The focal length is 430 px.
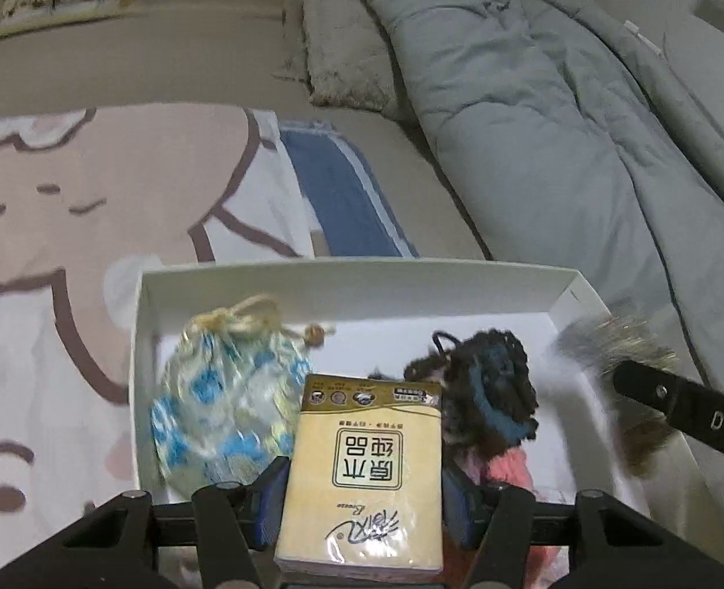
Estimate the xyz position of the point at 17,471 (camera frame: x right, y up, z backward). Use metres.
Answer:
(-0.169, -0.076, -0.145)

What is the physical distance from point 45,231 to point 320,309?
21.3 cm

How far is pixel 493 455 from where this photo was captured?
18.0 centimetres

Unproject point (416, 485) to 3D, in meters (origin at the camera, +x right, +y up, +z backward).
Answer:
(0.017, -0.058, -0.122)

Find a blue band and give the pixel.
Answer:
(486, 390)

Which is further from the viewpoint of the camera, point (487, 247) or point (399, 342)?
point (487, 247)

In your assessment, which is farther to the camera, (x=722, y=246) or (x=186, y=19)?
(x=186, y=19)

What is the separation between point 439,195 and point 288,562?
41.7 centimetres

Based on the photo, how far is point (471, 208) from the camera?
427 millimetres

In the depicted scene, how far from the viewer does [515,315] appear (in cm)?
32.5

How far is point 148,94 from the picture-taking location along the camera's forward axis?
456mm

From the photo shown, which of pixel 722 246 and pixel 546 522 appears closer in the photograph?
pixel 546 522

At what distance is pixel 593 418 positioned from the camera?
27.3 centimetres

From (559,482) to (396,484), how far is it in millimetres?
162

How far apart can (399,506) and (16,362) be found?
21.7cm

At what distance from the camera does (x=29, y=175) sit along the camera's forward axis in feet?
0.922

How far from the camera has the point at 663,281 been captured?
11.59 inches

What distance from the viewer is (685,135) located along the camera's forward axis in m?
0.462
